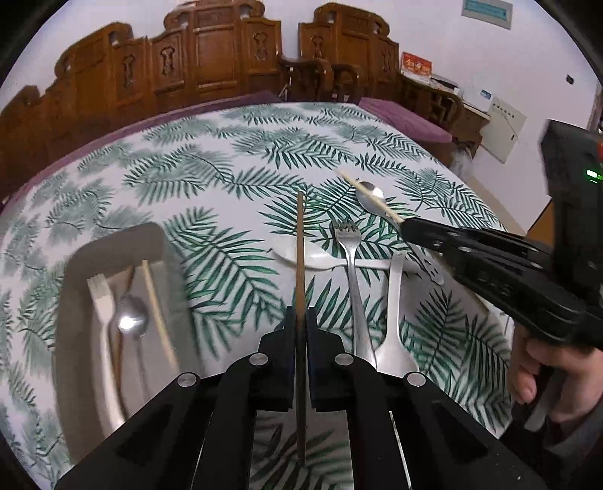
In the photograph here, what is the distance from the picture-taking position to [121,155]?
14.23 inches

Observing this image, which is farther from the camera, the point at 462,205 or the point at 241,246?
the point at 462,205

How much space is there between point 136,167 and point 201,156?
137mm

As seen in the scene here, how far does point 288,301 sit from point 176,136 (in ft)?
1.466

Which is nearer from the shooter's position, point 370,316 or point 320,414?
point 320,414

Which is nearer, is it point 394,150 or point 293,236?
point 293,236

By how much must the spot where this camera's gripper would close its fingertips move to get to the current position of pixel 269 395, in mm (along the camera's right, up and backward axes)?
(-10, -8, 68)

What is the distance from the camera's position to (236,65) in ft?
2.783

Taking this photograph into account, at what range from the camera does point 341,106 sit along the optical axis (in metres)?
0.590

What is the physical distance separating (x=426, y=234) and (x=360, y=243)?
0.335 feet

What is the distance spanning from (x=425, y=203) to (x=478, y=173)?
1.637 meters

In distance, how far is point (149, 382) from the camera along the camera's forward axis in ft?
0.453

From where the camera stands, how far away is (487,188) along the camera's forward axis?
50.18 inches

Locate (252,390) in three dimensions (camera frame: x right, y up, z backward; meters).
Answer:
(-0.015, -0.042, -0.063)

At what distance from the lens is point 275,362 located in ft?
0.251

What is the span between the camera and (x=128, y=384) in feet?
0.433

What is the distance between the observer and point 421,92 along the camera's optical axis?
3.283 feet

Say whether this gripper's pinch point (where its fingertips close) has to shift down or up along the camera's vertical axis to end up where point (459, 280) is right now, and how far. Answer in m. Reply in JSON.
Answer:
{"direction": "up", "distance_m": 0.021}

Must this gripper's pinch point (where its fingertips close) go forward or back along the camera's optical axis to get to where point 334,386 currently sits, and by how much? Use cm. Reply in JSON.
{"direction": "back", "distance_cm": 6.5}

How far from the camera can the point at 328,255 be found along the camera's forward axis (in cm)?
22.8

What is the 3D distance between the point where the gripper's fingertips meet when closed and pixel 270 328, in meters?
0.063

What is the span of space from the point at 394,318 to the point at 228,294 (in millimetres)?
151

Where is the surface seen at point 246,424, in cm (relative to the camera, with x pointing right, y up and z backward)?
(-1.4, -4.2, -4.6)

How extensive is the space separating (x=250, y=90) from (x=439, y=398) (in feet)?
4.313

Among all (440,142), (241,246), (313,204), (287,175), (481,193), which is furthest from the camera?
(481,193)

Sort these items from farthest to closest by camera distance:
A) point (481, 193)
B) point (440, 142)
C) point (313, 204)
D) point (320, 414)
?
1. point (481, 193)
2. point (440, 142)
3. point (313, 204)
4. point (320, 414)

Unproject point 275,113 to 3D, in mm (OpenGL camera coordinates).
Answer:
(-64, 355, -494)
